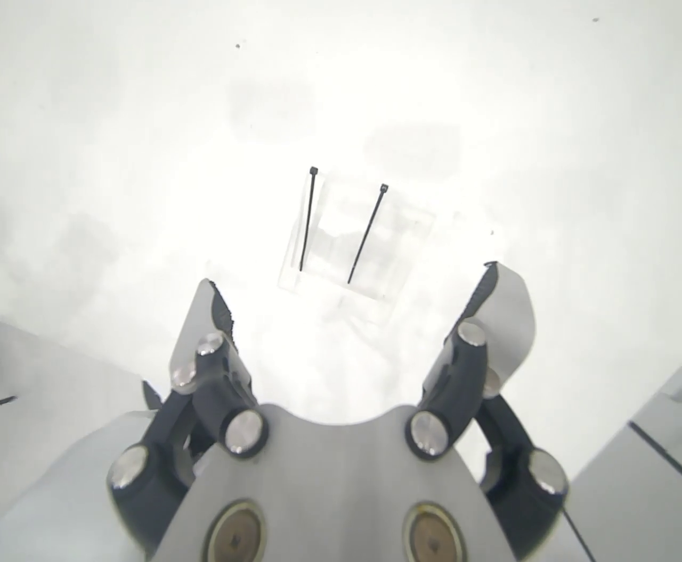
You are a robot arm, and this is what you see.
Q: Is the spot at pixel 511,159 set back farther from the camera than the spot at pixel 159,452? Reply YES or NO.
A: YES
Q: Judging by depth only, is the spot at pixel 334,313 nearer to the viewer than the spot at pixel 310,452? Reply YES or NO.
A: NO
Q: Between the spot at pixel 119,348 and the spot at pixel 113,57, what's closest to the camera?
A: the spot at pixel 113,57
